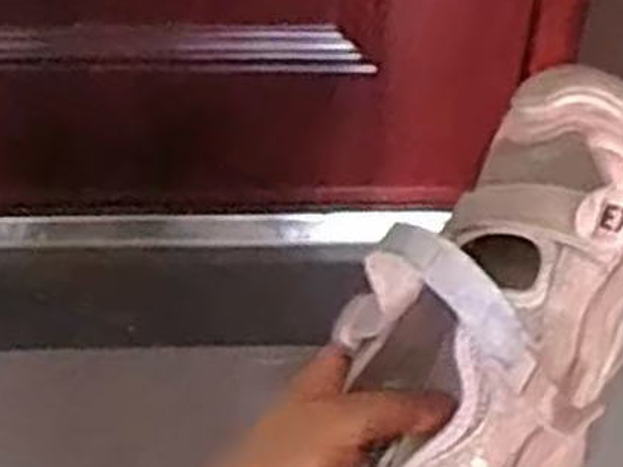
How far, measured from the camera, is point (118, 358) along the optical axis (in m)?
1.289

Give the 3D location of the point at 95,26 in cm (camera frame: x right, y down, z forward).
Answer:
(-26.7, -25.6, 138.7)

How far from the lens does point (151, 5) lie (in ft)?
4.472

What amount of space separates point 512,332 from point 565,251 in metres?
0.045

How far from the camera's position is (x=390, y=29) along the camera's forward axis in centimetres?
135.0

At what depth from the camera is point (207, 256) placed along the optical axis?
5.162ft

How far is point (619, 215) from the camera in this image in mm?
431

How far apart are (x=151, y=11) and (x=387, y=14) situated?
287 mm

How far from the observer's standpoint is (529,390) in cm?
42.5

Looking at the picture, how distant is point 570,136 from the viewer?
46.6cm

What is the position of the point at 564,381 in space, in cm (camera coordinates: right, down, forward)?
(9.9, 5.8, 44.3)

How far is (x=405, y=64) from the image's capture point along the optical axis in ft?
4.484

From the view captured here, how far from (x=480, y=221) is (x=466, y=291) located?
0.072 metres

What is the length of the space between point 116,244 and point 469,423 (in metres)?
1.167

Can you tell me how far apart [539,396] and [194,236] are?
1.157 m

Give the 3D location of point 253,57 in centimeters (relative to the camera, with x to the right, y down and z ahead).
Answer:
(-7.0, -21.5, 136.8)

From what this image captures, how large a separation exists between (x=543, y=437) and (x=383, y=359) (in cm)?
8.2

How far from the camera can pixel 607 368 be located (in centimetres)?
44.8
